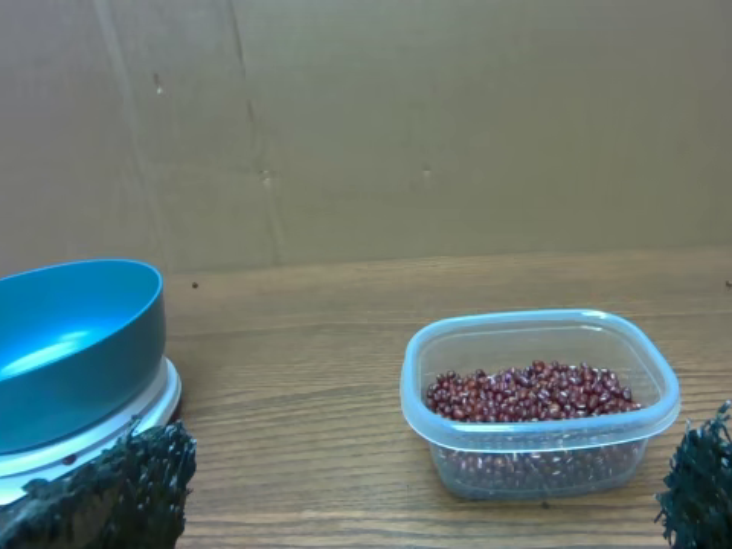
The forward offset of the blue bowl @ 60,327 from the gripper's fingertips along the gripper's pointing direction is 27.1 cm.
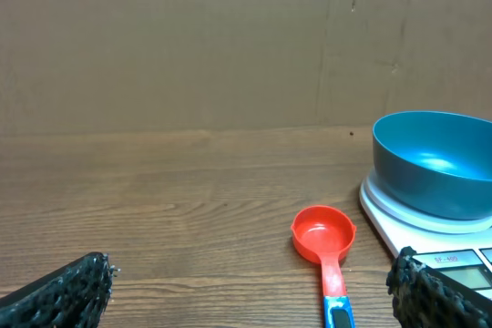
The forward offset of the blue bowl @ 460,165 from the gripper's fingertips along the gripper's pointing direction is 27.6 cm.
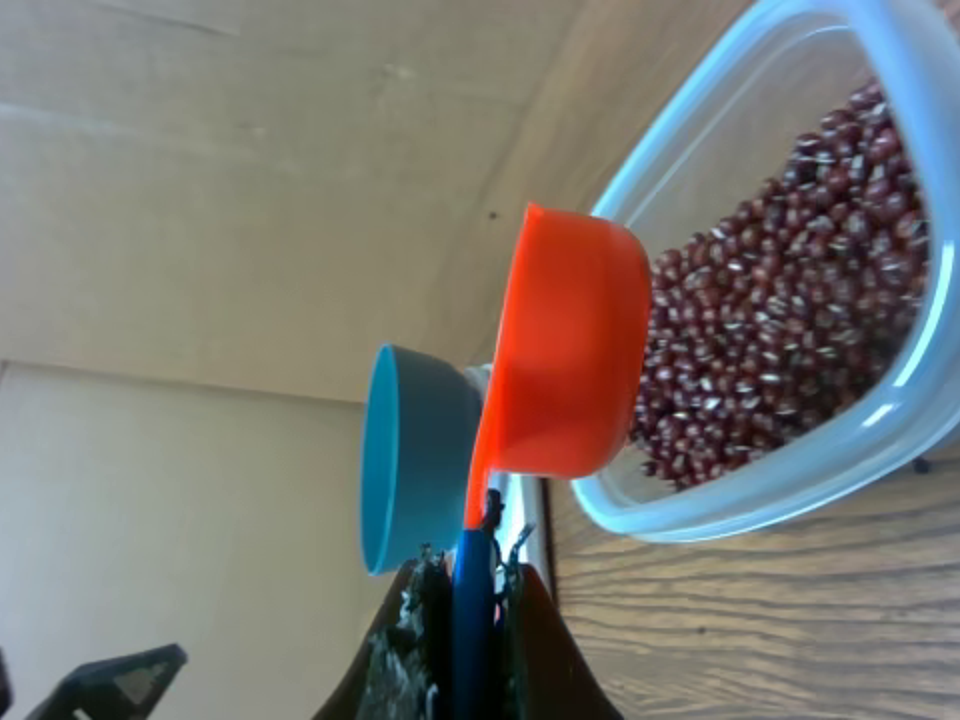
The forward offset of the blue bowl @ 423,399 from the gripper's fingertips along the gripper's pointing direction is 29.9 cm.
